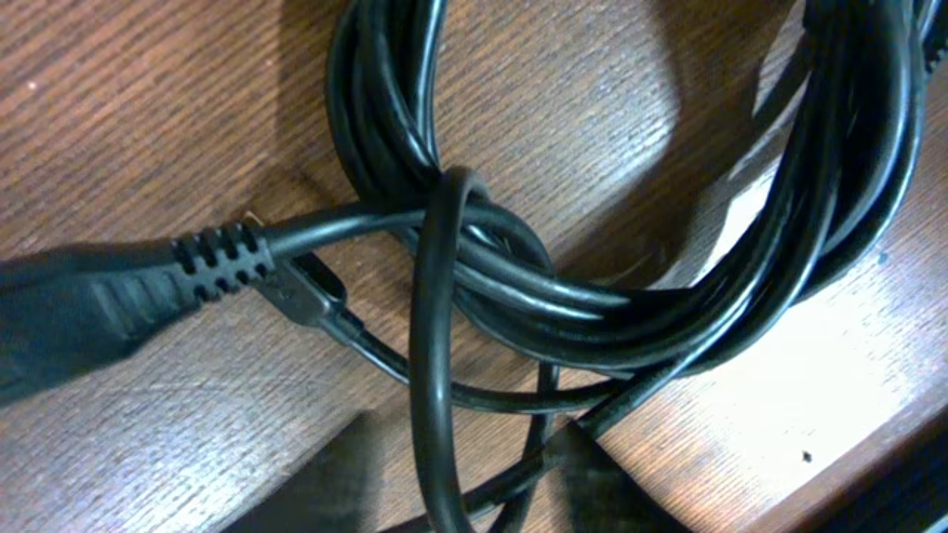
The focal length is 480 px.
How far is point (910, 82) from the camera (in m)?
0.09
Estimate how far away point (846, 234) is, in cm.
10.6
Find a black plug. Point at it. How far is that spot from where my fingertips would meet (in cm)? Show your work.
Where the fingertips would meet: at (470, 437), depth ≈ 9.5 cm
Black plug: at (94, 296), depth ≈ 5.7 cm
Ahead = object depth - fingertip depth = 5.7 - 9.5 = -3.8 cm
Right of the fingertips ≈ -4.4 cm
Down from the fingertips ≈ -3.0 cm
Total distance = √(ahead² + right² + down²) = √((-3.8)² + (-4.4)² + (-3.0)²) = 6.5 cm
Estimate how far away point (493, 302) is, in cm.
10.7
